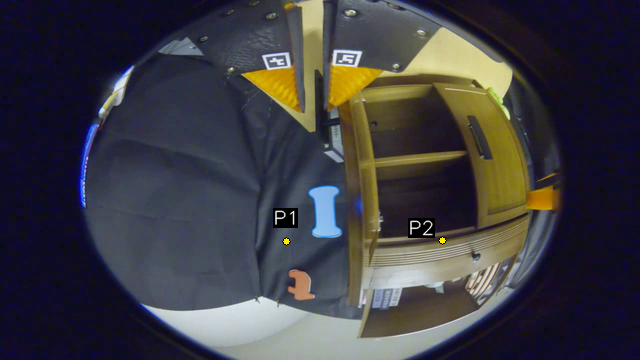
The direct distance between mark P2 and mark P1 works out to 80.4 cm.
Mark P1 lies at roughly 85.7 cm from the camera.
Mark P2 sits 26.9 cm from the camera.
